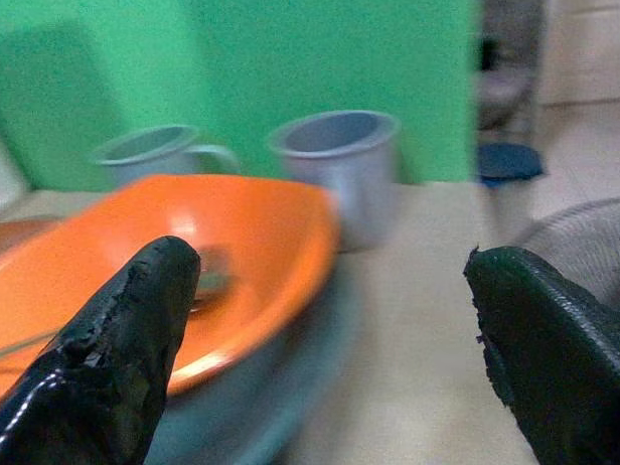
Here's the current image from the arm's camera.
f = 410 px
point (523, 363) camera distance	3.1 inches
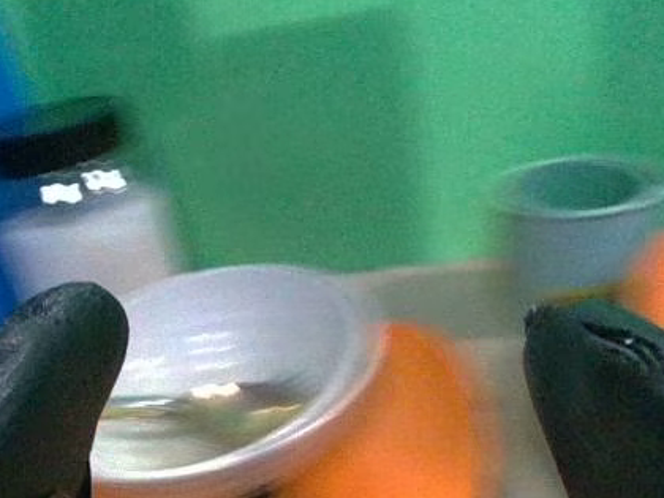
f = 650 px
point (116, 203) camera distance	15.8 inches
